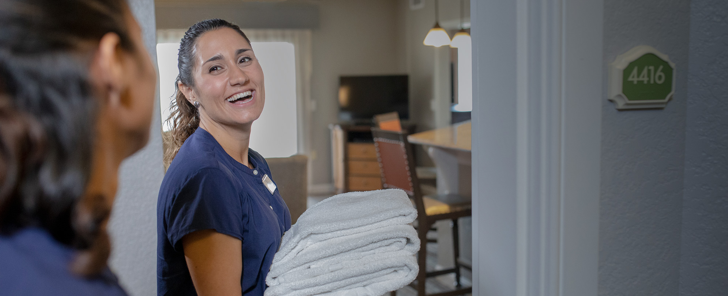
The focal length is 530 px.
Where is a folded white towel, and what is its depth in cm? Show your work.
Location: (346, 249)
Edge pixels: (269, 271), (416, 233)
Span in pixels = sqrt((416 - 269)**2 + (271 - 233)**2) = 152 px
Physical span ~ 35.0 cm
Distance = focal length * physical span / span in pixels = 530 * 35.0 / 152 = 122.0 cm
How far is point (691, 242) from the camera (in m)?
1.774
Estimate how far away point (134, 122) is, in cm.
76.4
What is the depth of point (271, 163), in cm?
133.9
